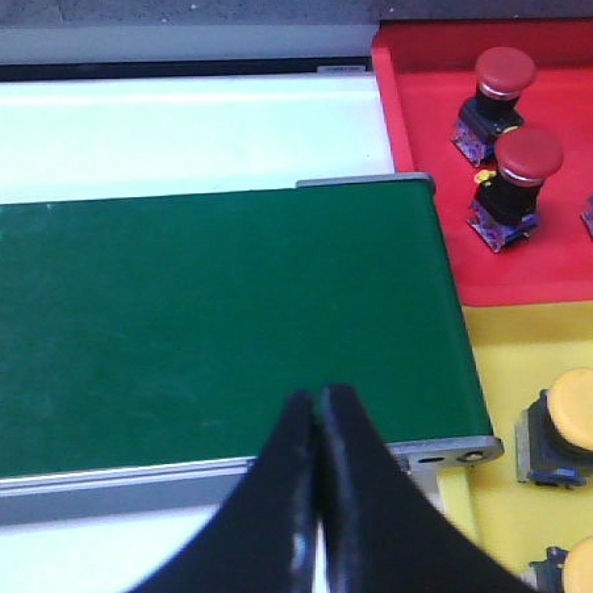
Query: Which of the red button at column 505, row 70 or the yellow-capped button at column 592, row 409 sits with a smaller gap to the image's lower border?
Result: the yellow-capped button
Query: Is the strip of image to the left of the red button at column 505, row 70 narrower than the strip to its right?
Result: no
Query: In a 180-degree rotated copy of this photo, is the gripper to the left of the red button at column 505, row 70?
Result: no
